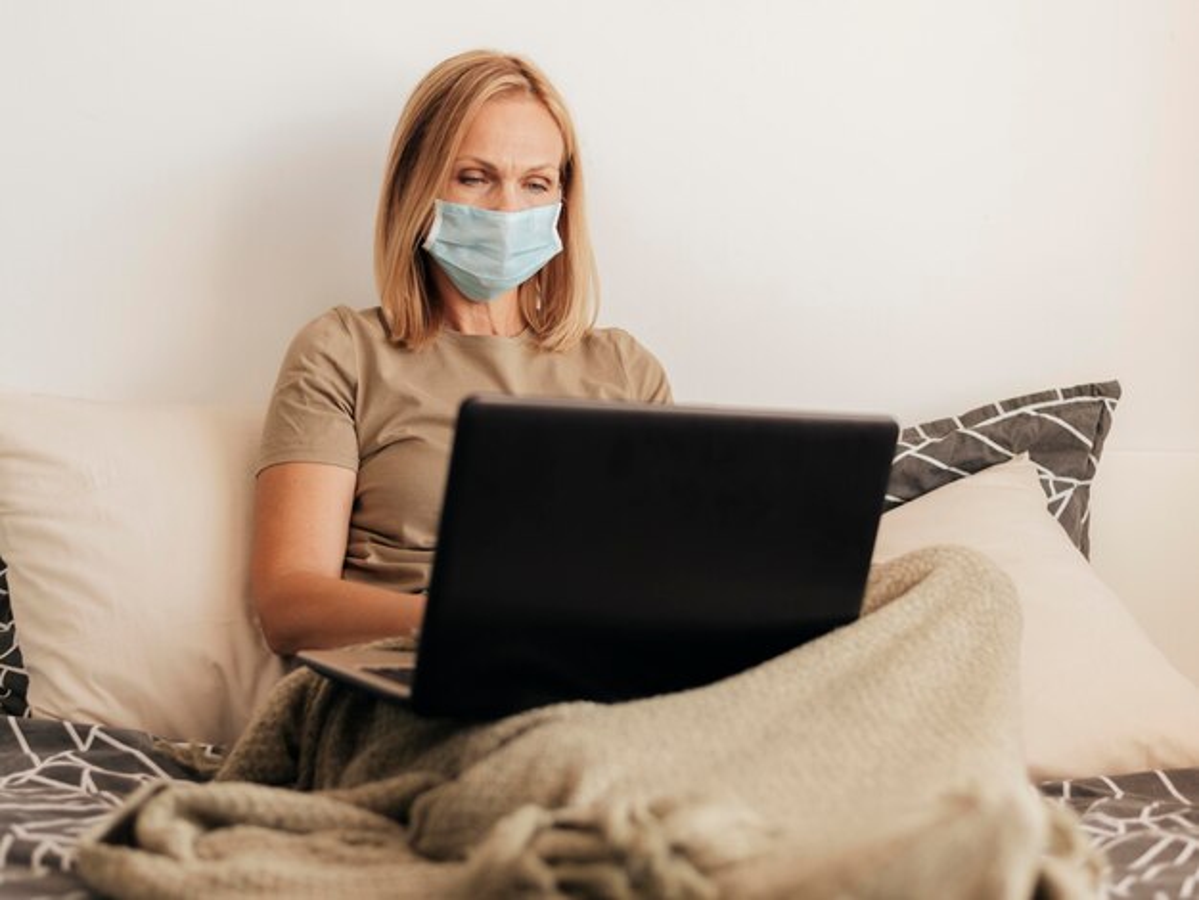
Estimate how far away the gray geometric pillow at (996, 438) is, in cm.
209.0
